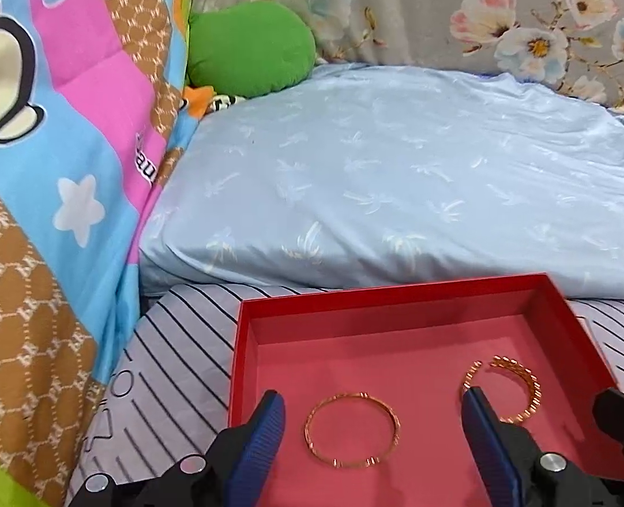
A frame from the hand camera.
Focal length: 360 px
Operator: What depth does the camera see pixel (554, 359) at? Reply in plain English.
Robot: Seen from the camera, pixel (554, 359) lies at a depth of 22.0 centimetres.
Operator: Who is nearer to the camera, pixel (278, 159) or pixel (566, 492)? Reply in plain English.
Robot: For pixel (278, 159) versus pixel (566, 492), closer to the camera is pixel (566, 492).
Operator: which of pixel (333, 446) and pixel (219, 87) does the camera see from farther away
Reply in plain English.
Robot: Between pixel (219, 87) and pixel (333, 446), the one that lies farther from the camera is pixel (219, 87).
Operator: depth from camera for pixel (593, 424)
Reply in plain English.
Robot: The depth of pixel (593, 424) is 16.4 centimetres.
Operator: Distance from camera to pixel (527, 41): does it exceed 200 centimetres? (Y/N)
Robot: N
